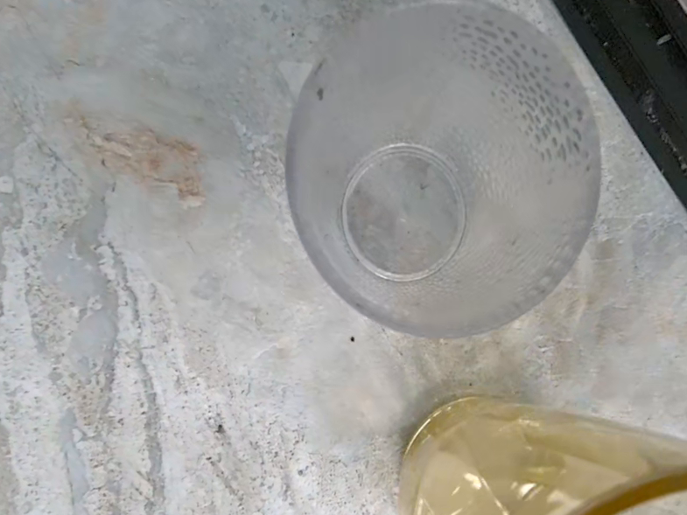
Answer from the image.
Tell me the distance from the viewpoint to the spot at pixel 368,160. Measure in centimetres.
Somewhere near 22.7 cm.
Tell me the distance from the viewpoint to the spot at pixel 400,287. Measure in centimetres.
Somewhere near 22.4 cm.
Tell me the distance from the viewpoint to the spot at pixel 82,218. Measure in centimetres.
Somewhere near 21.9 cm.
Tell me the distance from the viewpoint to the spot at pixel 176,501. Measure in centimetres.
Somewhere near 21.2 cm.
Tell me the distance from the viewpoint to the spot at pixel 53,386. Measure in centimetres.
Somewhere near 21.3 cm.
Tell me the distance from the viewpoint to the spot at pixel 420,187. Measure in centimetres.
Somewhere near 22.8 cm.
